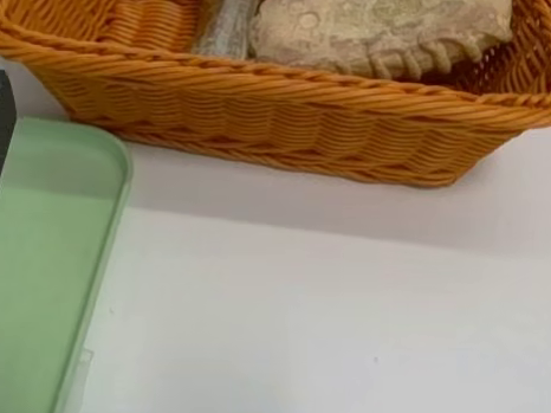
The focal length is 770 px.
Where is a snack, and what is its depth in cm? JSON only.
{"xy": [391, 30], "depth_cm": 42.5}
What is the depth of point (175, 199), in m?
0.410
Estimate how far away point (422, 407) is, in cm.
33.5
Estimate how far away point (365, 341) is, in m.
0.356
